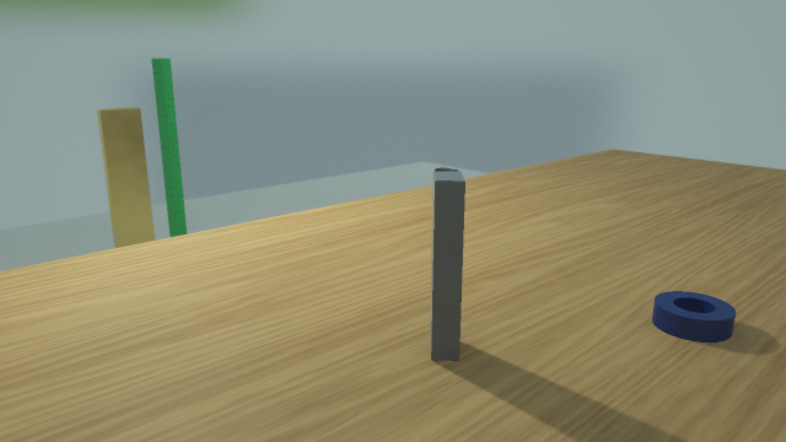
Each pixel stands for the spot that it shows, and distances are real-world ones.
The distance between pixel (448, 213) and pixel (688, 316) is 22.2 cm.
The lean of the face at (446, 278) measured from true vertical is 0 degrees.
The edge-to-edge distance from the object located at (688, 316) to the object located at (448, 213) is 17.2 cm.
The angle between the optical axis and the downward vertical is 75 degrees.
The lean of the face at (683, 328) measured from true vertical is 0 degrees.
